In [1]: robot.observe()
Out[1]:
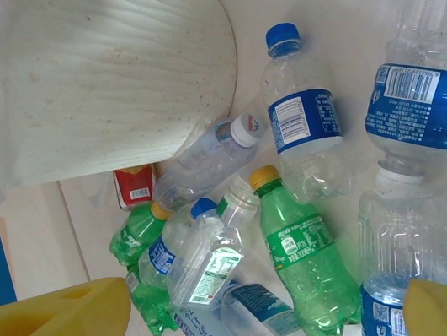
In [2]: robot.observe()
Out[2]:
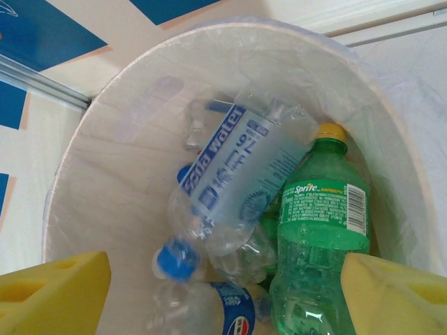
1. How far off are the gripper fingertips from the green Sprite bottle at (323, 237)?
Estimated at 0.097 m.
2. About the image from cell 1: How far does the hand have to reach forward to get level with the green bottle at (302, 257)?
0.148 m ahead.
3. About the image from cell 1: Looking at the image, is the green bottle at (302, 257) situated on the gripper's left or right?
Right!
